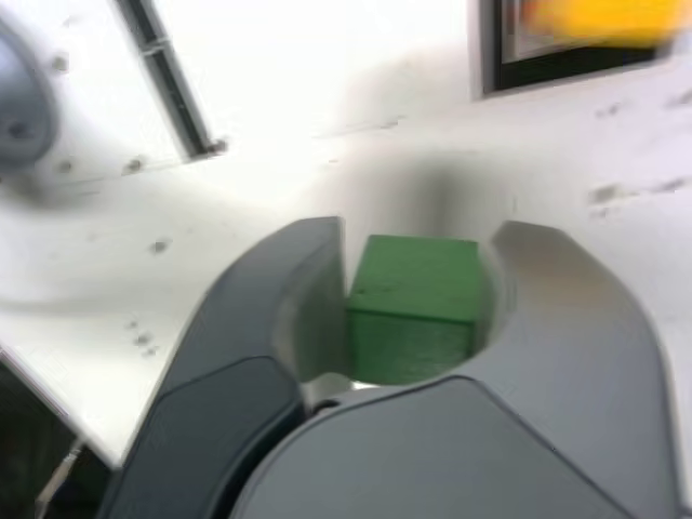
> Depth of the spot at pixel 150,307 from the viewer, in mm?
roughly 366 millimeters
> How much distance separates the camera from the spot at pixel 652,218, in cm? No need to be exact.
roughly 28 centimeters
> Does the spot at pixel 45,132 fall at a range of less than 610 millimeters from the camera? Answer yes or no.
yes
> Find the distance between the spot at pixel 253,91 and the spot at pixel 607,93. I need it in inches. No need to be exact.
roughly 8 inches
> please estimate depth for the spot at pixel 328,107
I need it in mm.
roughly 253 millimeters
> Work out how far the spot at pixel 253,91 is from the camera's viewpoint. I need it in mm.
roughly 251 millimeters
